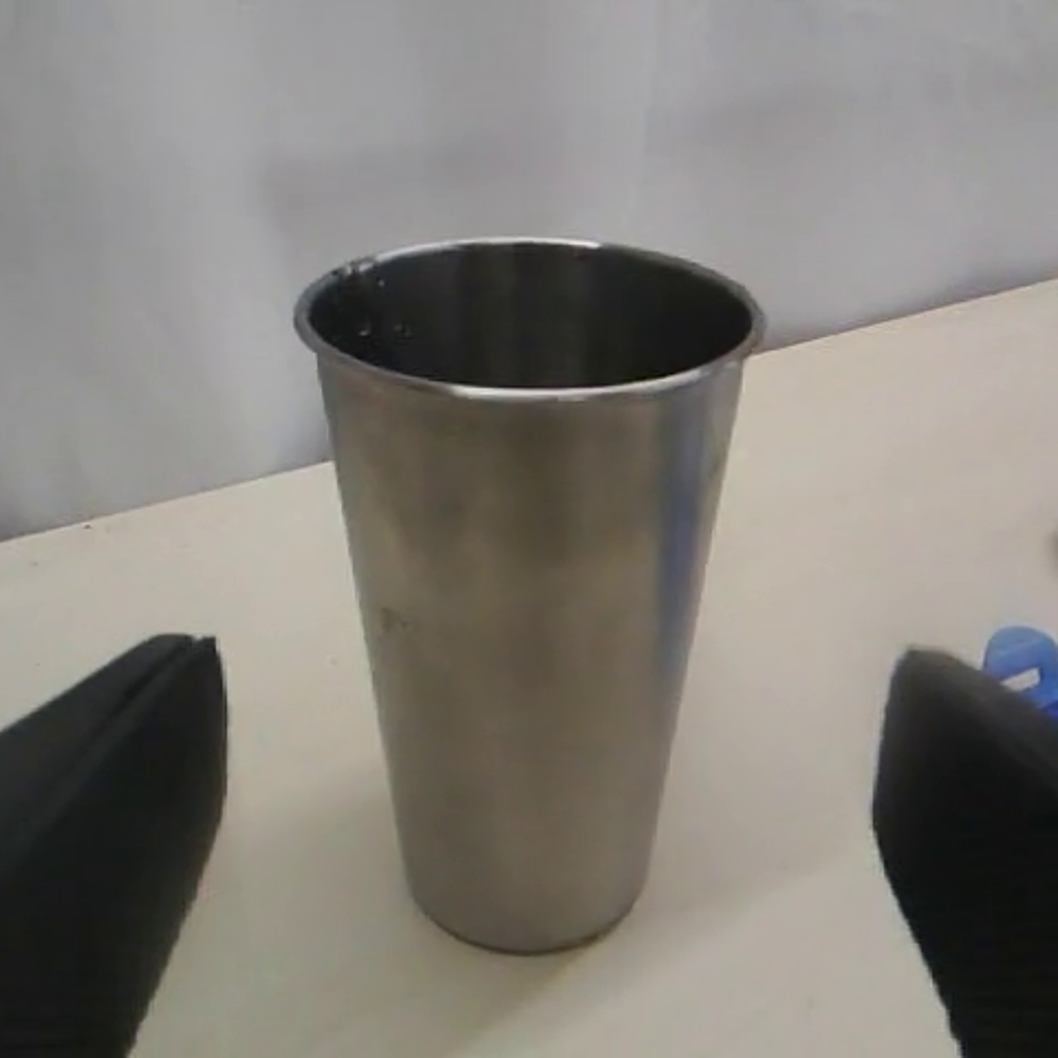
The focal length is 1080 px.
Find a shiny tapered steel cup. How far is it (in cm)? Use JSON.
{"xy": [525, 596], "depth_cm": 19.2}
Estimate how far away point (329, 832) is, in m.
0.28
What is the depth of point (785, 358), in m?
0.56
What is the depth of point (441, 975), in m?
0.25
